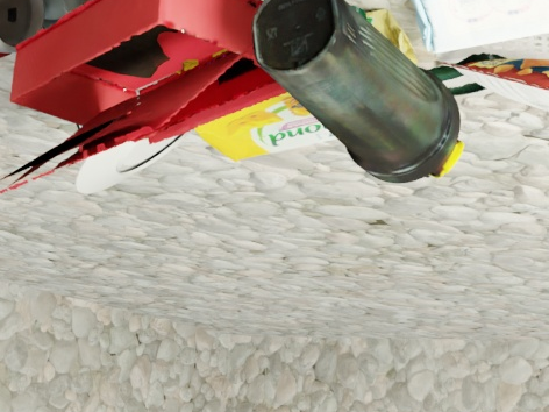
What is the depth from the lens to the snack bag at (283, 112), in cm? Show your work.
Edges: (220, 153), (401, 27)
Physical span parallel to the image plane ≈ 20.7 cm
Span in the image = √((401 - 220)² + (153 - 27)²) = 221 px
Focal length ≈ 1070 px
Distance from the camera = focal length × physical span / span in the image = 1070 × 20.7 / 221 = 100.2 cm
